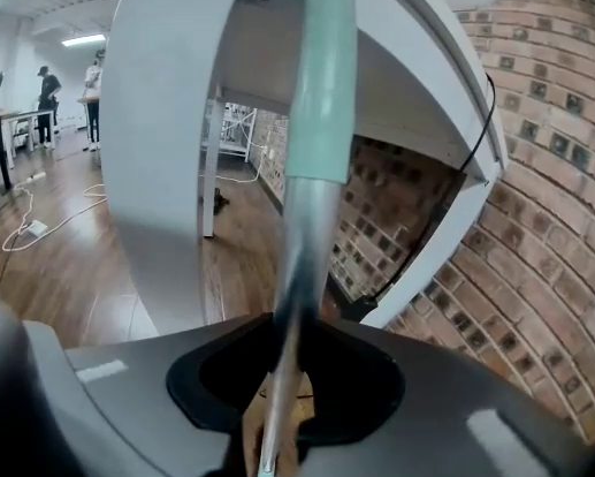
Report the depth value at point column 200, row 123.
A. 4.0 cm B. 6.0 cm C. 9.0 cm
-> B.
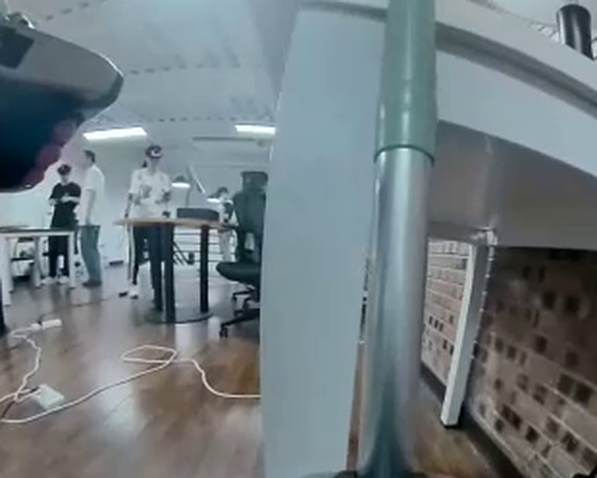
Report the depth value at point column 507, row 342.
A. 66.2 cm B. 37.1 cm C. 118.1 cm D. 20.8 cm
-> A.
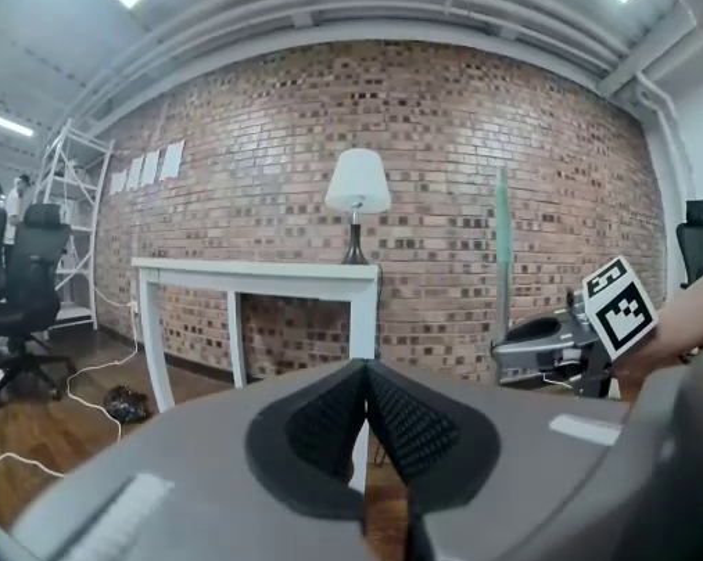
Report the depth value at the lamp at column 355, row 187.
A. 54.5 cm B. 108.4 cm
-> A.
